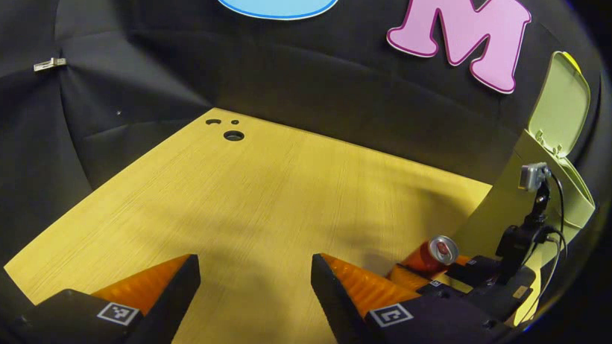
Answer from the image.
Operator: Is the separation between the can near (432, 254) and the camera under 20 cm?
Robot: No
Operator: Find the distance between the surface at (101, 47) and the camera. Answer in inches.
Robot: Depth: 15.4 in.
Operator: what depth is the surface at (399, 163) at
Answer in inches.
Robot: I'd say 26.5 in.
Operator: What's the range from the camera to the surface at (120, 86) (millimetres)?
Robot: The surface at (120, 86) sits about 495 mm away.
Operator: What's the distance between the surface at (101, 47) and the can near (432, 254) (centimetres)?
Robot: It comes to 90.3 cm.
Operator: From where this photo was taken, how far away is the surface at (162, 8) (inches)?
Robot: 14.9 in or so.
